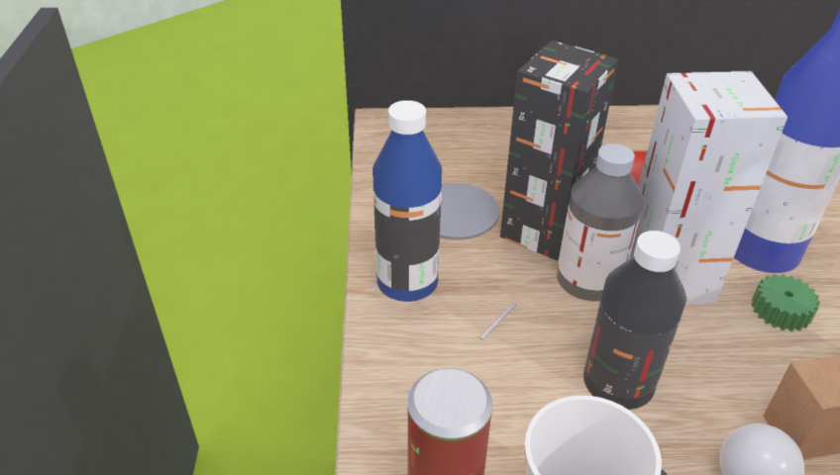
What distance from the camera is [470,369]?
65.5cm

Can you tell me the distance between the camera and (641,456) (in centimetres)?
48.9

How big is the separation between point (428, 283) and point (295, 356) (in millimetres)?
1019

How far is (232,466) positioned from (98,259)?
0.619 m

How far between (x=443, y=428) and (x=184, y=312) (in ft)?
4.676

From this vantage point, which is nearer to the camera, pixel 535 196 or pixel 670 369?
pixel 670 369

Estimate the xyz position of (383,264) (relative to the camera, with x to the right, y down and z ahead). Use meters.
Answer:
(-0.033, 0.025, 0.696)

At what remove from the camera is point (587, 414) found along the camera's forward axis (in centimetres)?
50.8

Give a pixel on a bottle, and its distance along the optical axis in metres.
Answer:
(407, 207), 0.640 metres

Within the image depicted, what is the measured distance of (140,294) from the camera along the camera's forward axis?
3.810 ft

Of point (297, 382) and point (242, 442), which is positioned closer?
point (242, 442)

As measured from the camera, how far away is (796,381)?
0.571 m

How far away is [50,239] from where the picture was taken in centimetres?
86.1

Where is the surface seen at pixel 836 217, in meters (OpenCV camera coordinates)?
(0.450, -0.022, 0.817)

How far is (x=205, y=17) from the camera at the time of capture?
2.928 metres

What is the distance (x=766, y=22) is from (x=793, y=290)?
38.2 cm

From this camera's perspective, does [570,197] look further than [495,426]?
Yes

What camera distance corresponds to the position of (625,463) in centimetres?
50.8
